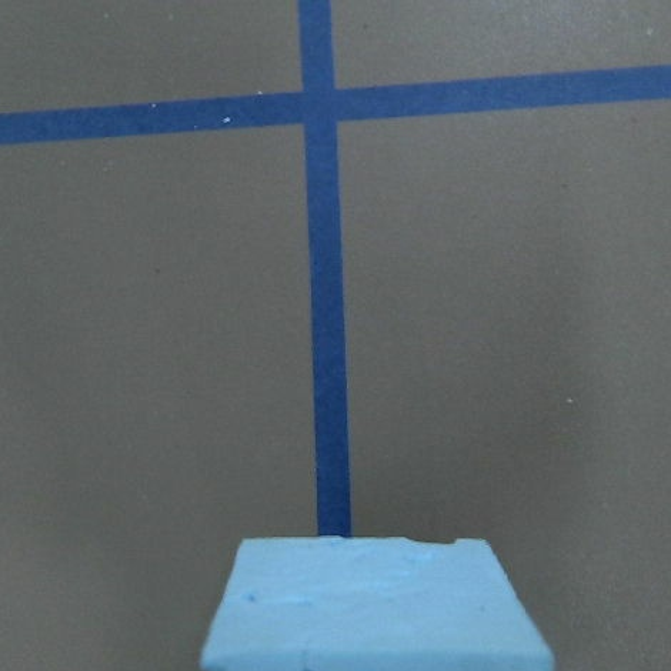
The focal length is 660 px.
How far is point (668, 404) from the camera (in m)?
0.188
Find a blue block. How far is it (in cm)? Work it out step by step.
Position in the image: (316, 610)
Edges: (217, 611), (524, 611)
Apparent span = 524 - 217 = 307 px
Physical span ≈ 5.6 cm
Distance = focal length * physical span / apparent span = 660 * 5.6 / 307 = 12.0 cm
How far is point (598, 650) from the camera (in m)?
0.186
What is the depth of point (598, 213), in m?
0.192
